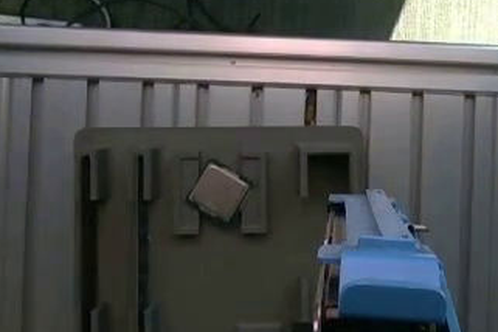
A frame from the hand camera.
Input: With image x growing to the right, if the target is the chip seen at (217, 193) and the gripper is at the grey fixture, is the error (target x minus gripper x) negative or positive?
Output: positive
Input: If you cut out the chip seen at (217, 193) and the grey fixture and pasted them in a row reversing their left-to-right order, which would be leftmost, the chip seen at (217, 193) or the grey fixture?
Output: the chip
